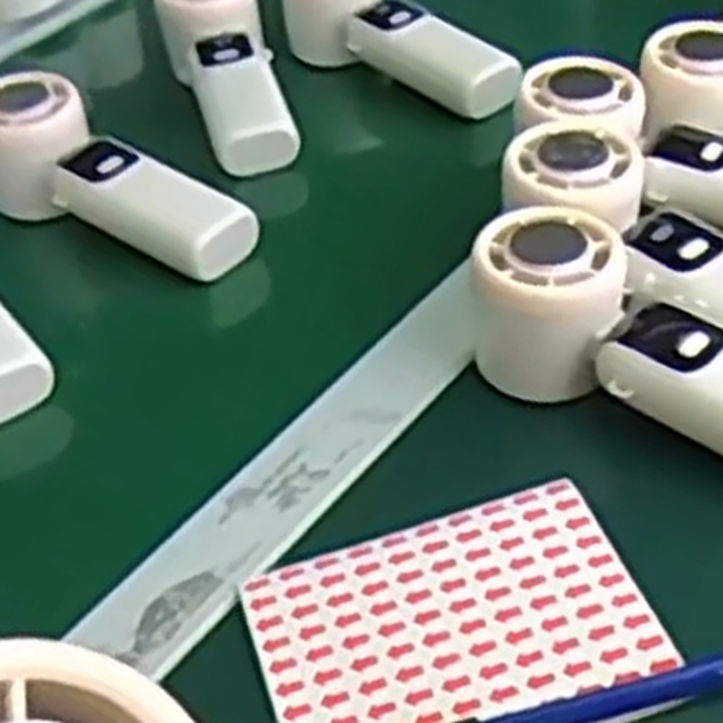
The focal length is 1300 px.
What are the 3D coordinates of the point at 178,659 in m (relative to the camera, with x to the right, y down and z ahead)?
(-0.059, 0.096, 0.418)

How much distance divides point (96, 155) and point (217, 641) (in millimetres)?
292

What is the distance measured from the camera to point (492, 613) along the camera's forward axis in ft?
1.355

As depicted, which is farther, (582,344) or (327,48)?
(327,48)

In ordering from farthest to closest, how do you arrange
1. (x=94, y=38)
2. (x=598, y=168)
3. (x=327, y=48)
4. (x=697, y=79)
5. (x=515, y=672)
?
(x=94, y=38), (x=327, y=48), (x=697, y=79), (x=598, y=168), (x=515, y=672)

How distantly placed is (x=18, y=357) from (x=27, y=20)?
41.1 cm

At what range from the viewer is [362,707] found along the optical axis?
0.393 m

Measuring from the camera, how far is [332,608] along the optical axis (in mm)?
423

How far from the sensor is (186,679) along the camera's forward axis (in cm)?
41.1

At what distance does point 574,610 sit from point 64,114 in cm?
37.6

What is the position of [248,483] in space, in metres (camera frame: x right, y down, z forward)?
(-0.041, 0.045, 0.477)

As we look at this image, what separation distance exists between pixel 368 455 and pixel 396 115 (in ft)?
1.061

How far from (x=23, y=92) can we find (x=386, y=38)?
7.60 inches

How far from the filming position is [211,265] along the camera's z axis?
58.9 cm

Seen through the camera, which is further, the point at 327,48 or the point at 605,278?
the point at 327,48

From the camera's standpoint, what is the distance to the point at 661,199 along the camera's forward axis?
54.5 cm

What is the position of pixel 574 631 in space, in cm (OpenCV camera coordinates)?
(6.7, 8.5, 40.3)

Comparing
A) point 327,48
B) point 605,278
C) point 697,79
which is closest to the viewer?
point 605,278

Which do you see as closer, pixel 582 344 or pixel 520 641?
pixel 520 641

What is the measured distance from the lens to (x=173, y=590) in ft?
1.453

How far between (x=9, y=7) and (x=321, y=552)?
0.555 meters

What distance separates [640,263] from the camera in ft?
1.607

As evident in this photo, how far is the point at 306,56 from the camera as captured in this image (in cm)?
75.7
